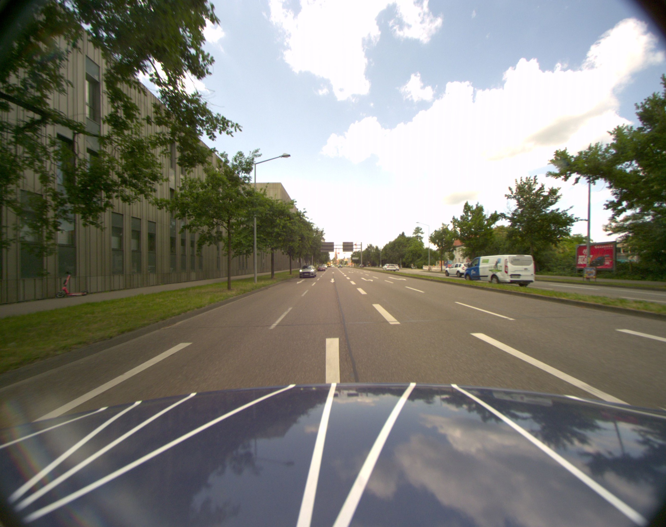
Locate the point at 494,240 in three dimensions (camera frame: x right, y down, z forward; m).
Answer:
(22.89, -3.69, 33.49)

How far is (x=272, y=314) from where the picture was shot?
8.00 meters

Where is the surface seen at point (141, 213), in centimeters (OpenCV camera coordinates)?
(-1285, -347, 1560)

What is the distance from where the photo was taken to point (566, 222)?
21.4 metres

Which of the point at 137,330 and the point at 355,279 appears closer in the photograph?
the point at 137,330

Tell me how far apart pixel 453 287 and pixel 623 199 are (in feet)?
41.4

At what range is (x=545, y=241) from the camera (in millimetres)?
24783

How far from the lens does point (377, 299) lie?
1048 cm

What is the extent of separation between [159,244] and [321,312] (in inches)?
621

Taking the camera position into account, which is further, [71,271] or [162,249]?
[162,249]

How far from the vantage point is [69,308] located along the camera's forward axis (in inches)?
359

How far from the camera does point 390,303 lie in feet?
30.3

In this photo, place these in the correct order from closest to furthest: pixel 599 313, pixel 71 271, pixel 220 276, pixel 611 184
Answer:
pixel 599 313 → pixel 71 271 → pixel 611 184 → pixel 220 276

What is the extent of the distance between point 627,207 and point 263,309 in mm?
25461

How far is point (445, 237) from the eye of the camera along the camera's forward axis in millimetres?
41888

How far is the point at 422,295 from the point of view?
36.4 feet

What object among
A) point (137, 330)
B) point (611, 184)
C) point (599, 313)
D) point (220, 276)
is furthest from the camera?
point (220, 276)

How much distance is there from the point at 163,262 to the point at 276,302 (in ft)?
41.0

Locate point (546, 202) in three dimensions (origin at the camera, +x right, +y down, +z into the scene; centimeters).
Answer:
(2022, -604, 2224)

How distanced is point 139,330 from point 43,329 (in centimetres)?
289

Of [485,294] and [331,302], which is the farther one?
[485,294]

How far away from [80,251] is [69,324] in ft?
25.0

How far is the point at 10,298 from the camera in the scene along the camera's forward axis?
929 centimetres
